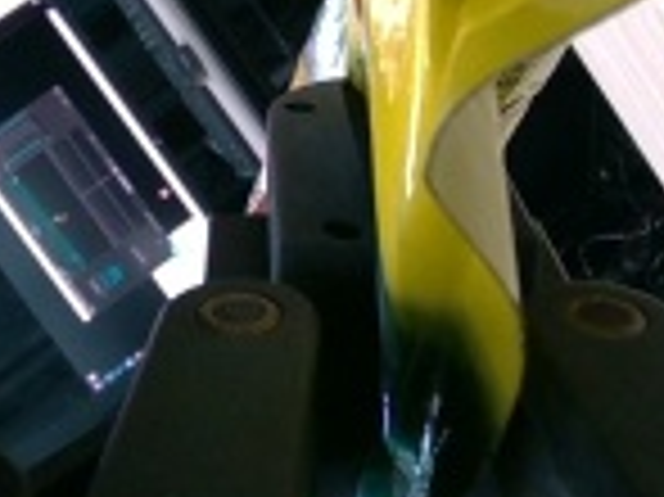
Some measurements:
Input: Work out how far the point at (24,386) is from the camera's viewpoint. Reply in plain English.
Output: The distance from the camera to the point at (24,386) is 2.25 meters.
Input: Estimate the camera's range to the point at (530,164). Reply in plain English.
Output: The point at (530,164) is at a depth of 2.00 meters.
Input: Based on this photo, what's the distance between the point at (621,210) and the point at (196,390)? Reply in plain English.
Output: In the real scene, the point at (621,210) and the point at (196,390) are separated by 2.07 meters, point to point.
Input: The point at (196,390) — depth? Reply in plain English.
Output: The estimated depth of the point at (196,390) from the camera is 0.07 meters.
Input: Tell me which of the point at (621,210) and the point at (237,309) sits nearer to the lens. Reply in plain English.
Output: The nearer to the camera, of the point at (621,210) and the point at (237,309), is the point at (237,309).
Input: Find the real distance, not the image one, between the point at (24,386) and the point at (639,178). Reply in plain English.
Output: Straight-line distance, the point at (24,386) to the point at (639,178): 1.42 meters.
Input: What's the camera depth reading for the point at (115,74)? Reply in plain English.
Output: Along the camera's viewing axis, the point at (115,74) is 1.85 meters out.
